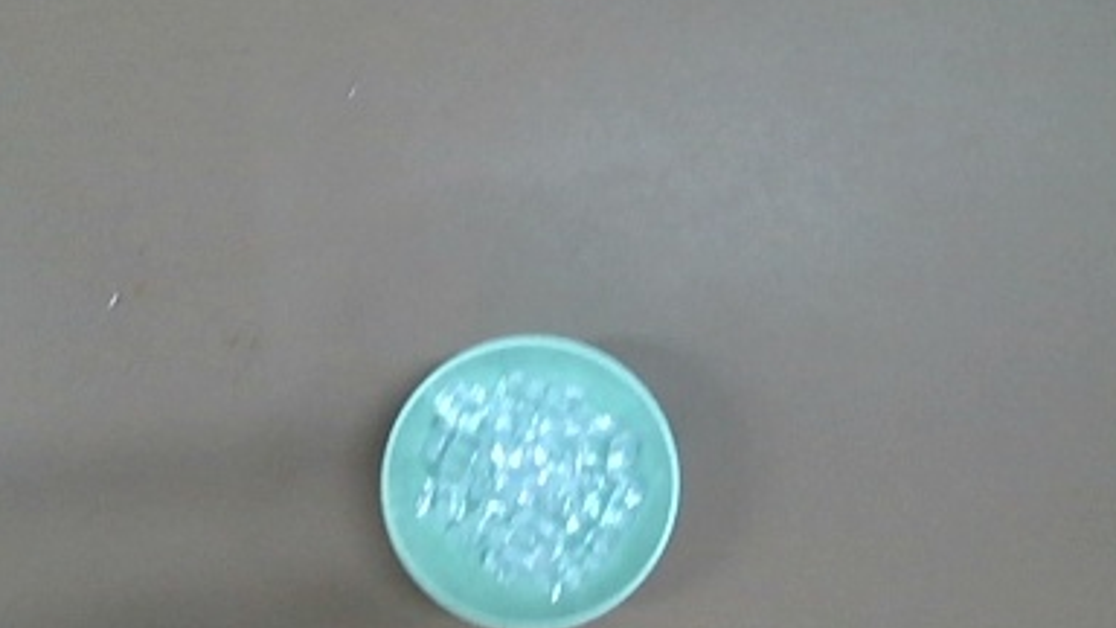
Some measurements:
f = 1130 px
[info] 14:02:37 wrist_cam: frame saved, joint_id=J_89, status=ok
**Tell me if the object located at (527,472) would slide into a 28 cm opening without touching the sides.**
Yes.

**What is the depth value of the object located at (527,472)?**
Approx. 53.6 cm.

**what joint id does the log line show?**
the log line shows joint id J_89.

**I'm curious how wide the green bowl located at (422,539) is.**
Approx. 13.9 cm.

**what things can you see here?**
a teal bowl of shiny clear pieces and a couple of tiny bright specks on a plain grey-brown surface.

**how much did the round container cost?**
i can't tell the price of the container from a photo.

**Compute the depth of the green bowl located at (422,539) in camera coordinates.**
Approx. 53.1 cm.

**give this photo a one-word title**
sparkle

